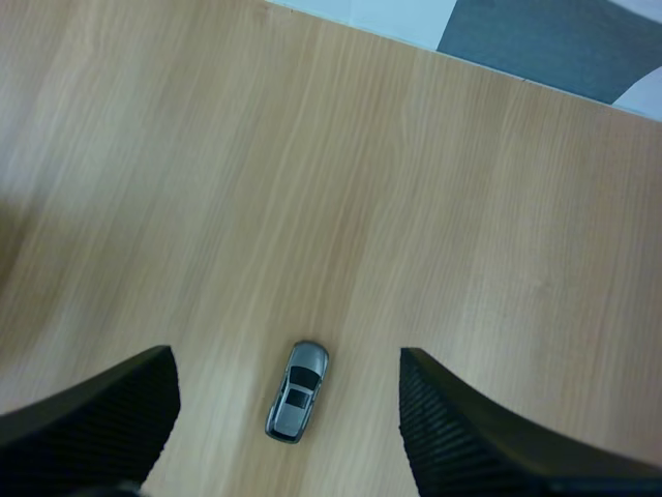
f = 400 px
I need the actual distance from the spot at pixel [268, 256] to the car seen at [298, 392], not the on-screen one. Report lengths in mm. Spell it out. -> Ninety-eight millimetres.
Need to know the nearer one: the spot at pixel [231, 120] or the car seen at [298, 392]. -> The car seen at [298, 392].
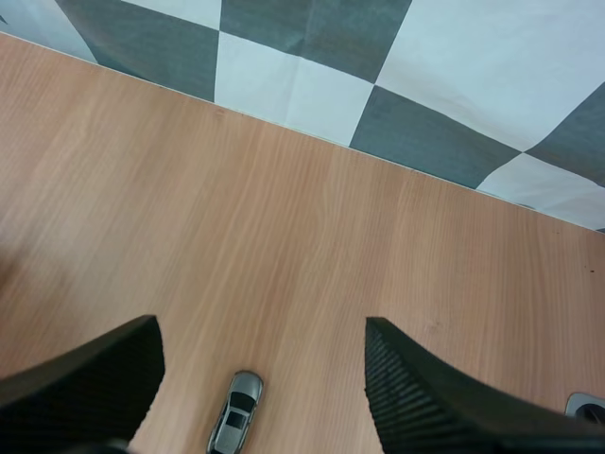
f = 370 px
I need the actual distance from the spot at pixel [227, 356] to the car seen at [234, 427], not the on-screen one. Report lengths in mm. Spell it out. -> Fifty-eight millimetres.
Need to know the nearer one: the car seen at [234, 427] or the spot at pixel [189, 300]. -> The car seen at [234, 427].
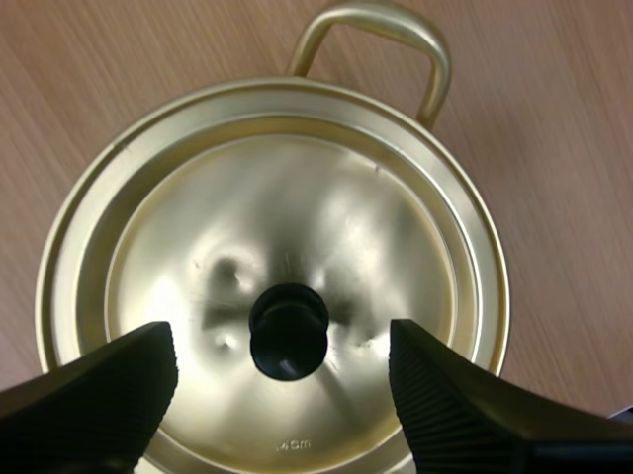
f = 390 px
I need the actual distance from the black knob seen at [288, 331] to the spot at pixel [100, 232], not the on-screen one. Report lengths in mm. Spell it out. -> Eighty millimetres.
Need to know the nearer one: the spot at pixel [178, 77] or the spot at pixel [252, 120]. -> The spot at pixel [252, 120].
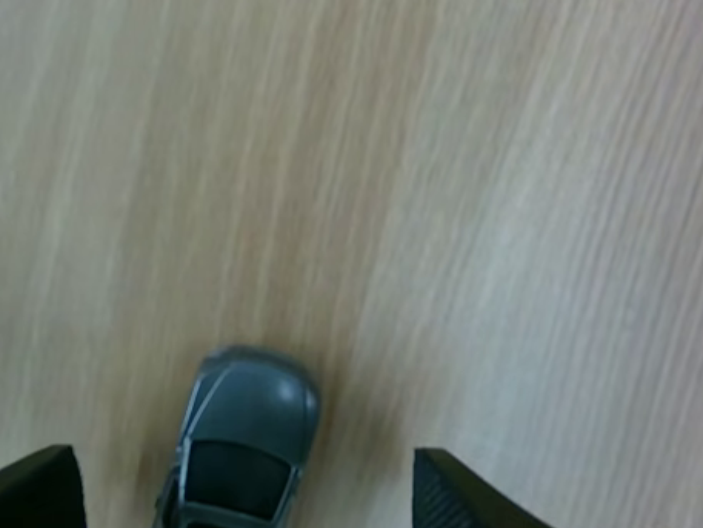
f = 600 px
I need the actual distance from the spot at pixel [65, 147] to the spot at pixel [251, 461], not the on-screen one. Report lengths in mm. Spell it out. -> Seventy-five millimetres.
